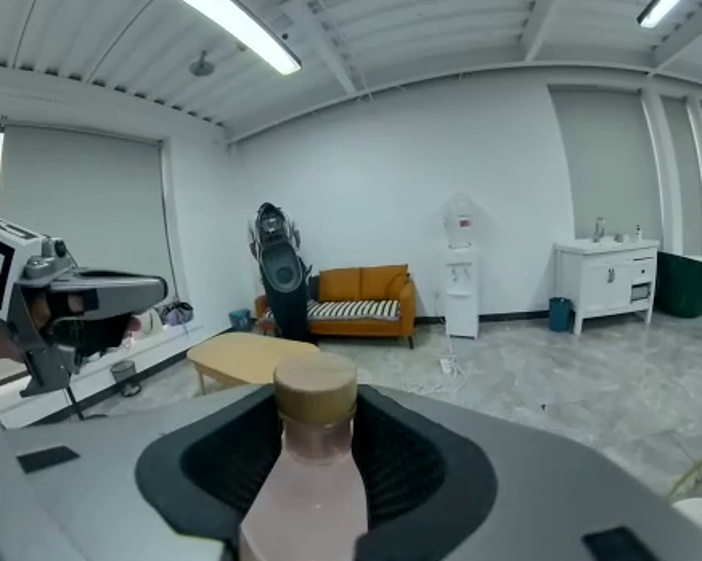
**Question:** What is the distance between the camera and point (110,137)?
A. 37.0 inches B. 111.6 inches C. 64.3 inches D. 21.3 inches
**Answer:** C. 64.3 inches

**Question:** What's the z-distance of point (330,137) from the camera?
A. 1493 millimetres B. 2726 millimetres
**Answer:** B. 2726 millimetres

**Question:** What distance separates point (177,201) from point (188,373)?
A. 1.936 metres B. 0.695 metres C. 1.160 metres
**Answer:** A. 1.936 metres

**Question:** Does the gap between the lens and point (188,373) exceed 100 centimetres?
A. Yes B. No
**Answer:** A. Yes

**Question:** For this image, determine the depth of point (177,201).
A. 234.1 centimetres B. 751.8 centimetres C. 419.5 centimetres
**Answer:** A. 234.1 centimetres

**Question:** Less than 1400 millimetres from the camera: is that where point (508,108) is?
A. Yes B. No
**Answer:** B. No

